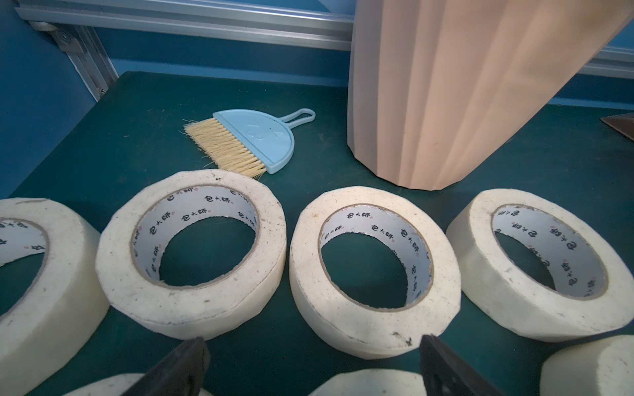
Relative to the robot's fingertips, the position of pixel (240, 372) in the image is lower.
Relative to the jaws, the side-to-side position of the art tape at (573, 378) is 14.7 cm right.
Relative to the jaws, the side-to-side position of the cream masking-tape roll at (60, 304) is 13.2 cm left.
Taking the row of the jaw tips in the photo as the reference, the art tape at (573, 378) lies below it.
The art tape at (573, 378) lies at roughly 12.5 cm from the camera.
